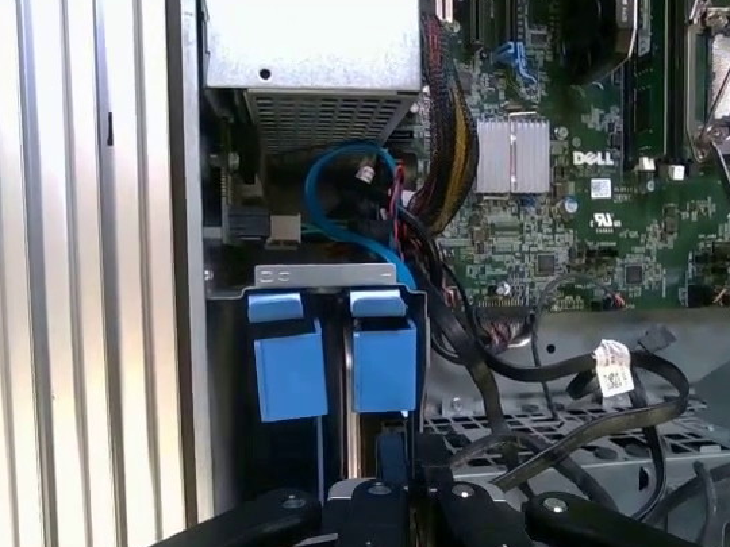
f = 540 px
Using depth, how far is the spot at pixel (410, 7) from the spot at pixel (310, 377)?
distance from the spot at pixel (410, 7) to the spot at pixel (310, 377) is roughly 115 mm
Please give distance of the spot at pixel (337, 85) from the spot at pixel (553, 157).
The straight-line distance between the spot at pixel (337, 85) and the spot at pixel (553, 157) is 201 mm.
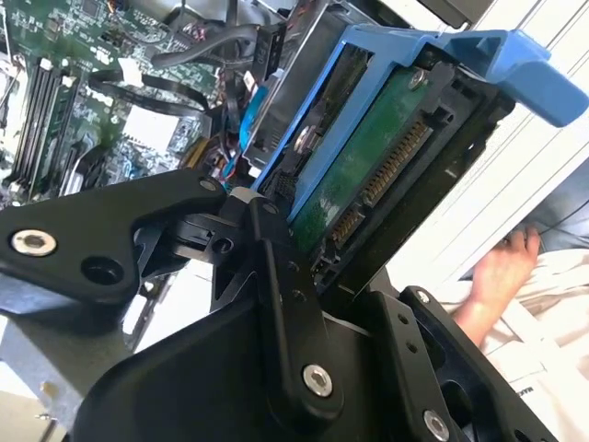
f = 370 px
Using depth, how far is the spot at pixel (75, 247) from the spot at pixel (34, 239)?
distance from the spot at pixel (75, 247) to the spot at pixel (34, 239) is roughly 6 mm
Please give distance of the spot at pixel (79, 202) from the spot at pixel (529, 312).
The straight-line distance between the spot at pixel (79, 202) and the spot at pixel (529, 312) is 744 mm.
